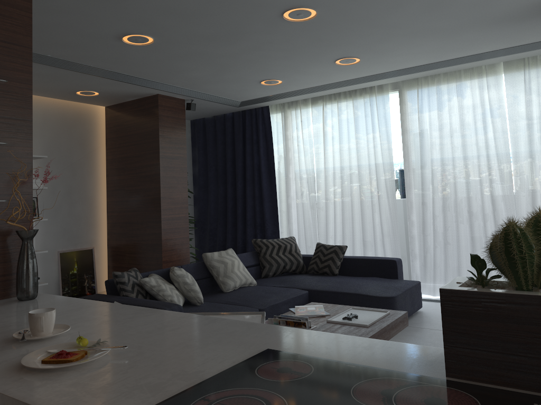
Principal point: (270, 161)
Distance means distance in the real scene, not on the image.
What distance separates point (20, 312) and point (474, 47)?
4.24 metres

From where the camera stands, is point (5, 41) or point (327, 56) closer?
point (5, 41)

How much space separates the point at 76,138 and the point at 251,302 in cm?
339

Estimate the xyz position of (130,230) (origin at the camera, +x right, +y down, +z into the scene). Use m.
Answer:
(-1.75, 0.88, 5.86)

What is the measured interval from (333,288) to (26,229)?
295cm

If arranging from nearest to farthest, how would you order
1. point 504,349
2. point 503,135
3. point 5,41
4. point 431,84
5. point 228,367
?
1. point 504,349
2. point 228,367
3. point 5,41
4. point 503,135
5. point 431,84

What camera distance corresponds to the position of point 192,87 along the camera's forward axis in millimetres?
5443

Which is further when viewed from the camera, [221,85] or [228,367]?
[221,85]

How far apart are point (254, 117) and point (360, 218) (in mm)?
2162

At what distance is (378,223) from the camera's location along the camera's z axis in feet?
19.1

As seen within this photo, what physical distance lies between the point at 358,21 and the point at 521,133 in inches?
97.0

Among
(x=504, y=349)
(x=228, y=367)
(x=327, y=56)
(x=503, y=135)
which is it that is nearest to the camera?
(x=504, y=349)

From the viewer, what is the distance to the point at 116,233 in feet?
19.7

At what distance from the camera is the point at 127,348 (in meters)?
1.42

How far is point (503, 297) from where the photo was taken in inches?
40.6

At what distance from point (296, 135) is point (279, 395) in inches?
221

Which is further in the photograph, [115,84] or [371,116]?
[371,116]

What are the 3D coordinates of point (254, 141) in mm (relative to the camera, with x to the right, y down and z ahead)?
(-229, -292, 6842)

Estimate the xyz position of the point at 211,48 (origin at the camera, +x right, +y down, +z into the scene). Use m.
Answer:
(-0.52, -0.99, 4.12)

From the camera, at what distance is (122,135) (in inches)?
238

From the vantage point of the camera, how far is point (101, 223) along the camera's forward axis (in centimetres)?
621

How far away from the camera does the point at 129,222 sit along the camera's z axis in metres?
5.88

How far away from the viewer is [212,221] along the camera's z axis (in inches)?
285
